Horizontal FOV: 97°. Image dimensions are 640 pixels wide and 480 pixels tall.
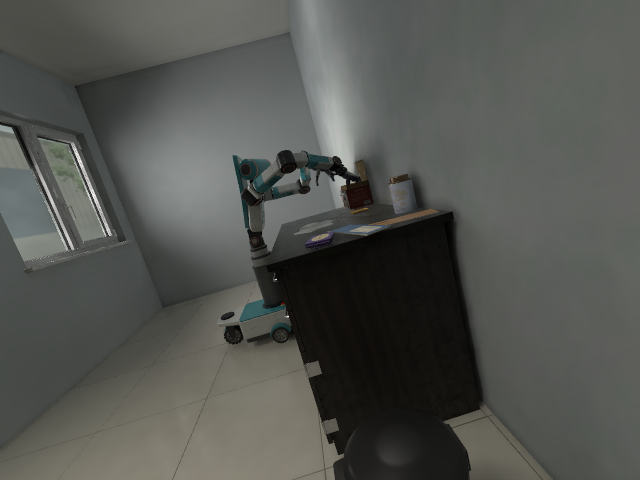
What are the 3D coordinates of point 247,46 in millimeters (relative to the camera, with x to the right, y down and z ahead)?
(-823, -2198, 3225)

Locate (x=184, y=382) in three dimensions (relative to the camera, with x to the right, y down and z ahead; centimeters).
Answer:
(-84.3, 88.6, 176.6)

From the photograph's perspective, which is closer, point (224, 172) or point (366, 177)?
point (366, 177)

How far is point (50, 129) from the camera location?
2.733 m

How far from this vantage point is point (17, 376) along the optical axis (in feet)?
5.881

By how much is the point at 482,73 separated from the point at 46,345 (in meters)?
2.923

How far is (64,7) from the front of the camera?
2.115 meters

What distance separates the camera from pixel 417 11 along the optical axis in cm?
78.6

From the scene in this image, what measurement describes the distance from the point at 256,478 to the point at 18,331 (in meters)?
1.971

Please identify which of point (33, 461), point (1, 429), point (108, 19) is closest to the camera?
point (33, 461)

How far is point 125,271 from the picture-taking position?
309.4 cm

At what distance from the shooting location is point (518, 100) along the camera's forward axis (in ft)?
1.806

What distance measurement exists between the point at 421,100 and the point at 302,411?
4.347 feet

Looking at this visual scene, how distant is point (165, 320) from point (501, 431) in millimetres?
3130

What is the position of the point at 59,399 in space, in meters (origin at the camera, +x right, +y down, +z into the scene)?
(-1.825, 1.117, 1.989)

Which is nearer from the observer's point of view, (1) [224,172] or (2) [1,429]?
(2) [1,429]

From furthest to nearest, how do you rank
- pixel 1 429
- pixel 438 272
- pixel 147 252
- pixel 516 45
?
pixel 147 252
pixel 1 429
pixel 438 272
pixel 516 45

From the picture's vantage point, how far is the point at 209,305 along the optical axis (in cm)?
317.6

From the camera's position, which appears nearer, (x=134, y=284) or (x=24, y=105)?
(x=24, y=105)

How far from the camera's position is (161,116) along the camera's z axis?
325.8 cm

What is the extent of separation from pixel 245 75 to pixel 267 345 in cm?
297.7

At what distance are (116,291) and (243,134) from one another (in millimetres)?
2171

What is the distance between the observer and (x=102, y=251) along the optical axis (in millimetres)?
2837
